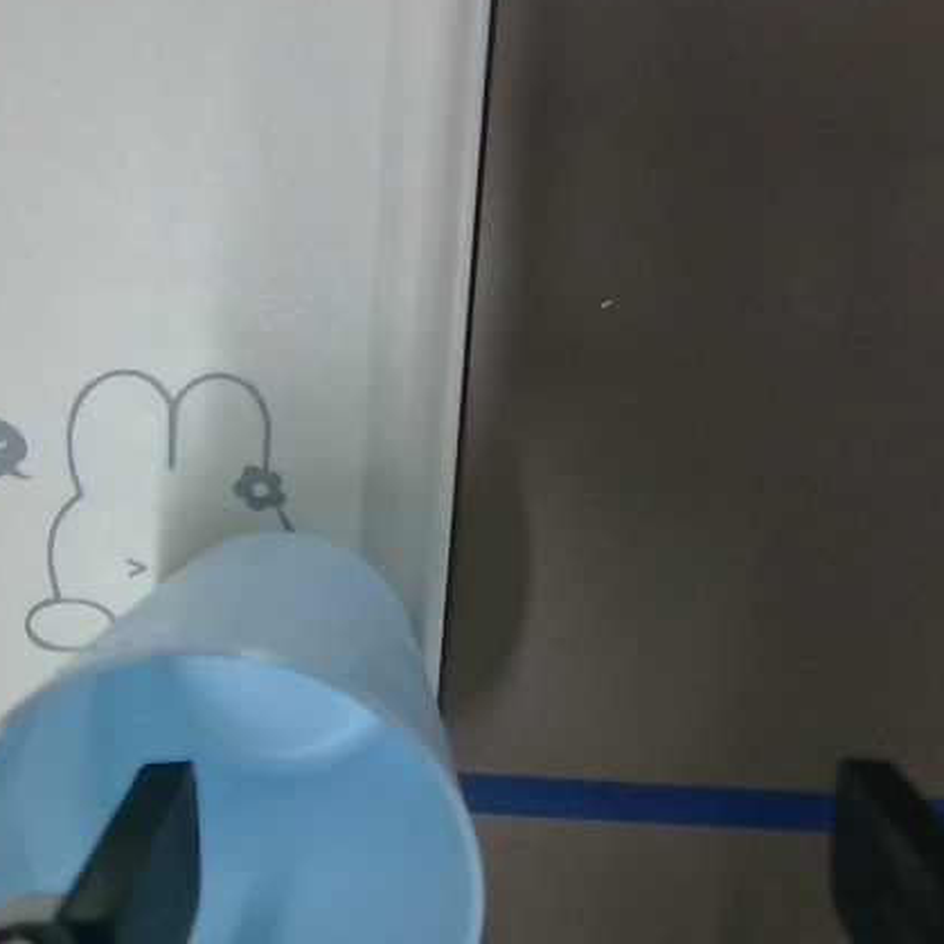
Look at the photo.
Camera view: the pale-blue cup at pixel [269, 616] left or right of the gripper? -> Left.
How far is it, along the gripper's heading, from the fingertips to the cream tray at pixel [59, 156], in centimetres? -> About 5.8 centimetres.
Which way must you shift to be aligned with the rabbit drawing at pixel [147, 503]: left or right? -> Left.
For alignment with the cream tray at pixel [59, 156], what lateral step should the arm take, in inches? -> Left by 3.5 inches.
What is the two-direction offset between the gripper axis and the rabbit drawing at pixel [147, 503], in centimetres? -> Left by 7.6 centimetres / up by 3.0 centimetres.
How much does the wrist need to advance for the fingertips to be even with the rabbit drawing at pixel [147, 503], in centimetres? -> About 6.4 centimetres.
